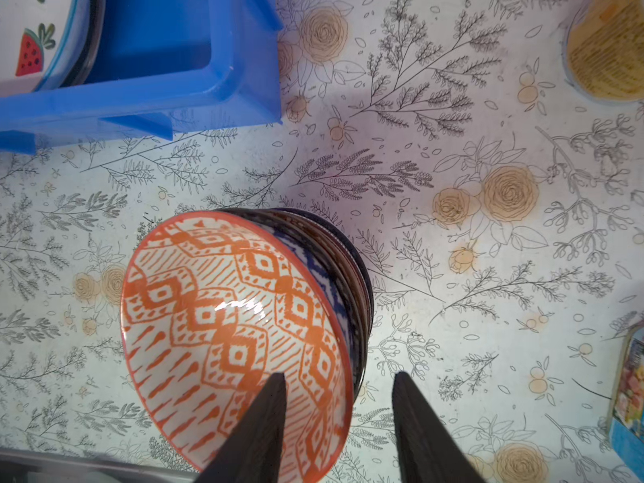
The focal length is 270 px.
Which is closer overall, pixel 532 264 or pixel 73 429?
pixel 532 264

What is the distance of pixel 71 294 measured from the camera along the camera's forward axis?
0.301 metres

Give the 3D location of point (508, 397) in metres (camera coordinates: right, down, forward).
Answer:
(0.147, 0.115, 0.206)

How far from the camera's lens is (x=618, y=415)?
18.1cm

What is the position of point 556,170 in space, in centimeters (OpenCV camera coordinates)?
(16.8, -4.8, 18.2)

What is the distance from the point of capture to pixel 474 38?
185 mm

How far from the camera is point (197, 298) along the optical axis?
0.446ft

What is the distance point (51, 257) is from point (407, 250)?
36.0 centimetres

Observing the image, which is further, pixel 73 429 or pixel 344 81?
pixel 73 429

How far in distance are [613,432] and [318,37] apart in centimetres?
35.4

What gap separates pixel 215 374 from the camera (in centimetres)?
15.7

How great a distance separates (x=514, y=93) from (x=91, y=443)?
1.681 ft

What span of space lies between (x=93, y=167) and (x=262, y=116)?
19.4 cm

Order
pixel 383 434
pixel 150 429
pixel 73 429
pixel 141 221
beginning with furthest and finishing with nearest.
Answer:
pixel 73 429, pixel 150 429, pixel 141 221, pixel 383 434

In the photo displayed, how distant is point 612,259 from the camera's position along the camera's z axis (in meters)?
0.179

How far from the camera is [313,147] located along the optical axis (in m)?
0.222

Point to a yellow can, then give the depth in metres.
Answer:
(634,50), 0.131 metres

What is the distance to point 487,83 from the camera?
0.186 metres
